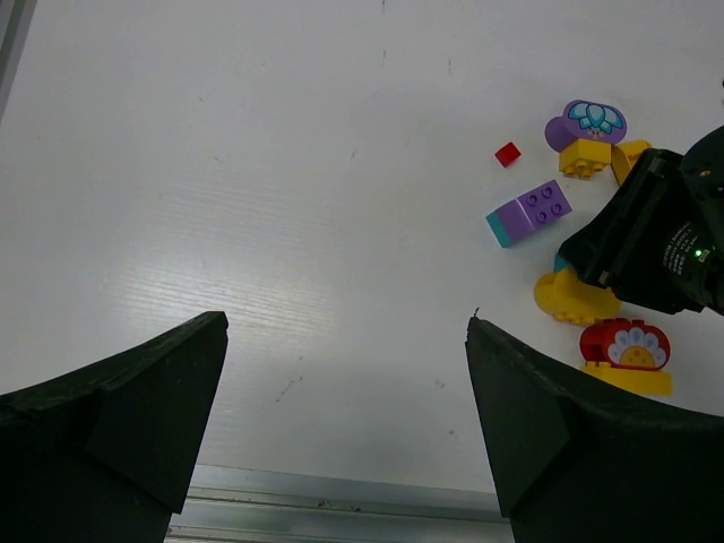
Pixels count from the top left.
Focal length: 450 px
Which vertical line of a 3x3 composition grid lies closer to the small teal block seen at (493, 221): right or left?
right
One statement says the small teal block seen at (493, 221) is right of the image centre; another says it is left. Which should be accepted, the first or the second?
the first
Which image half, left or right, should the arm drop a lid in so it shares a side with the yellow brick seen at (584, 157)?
right
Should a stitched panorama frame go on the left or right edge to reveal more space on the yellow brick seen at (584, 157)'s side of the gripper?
right
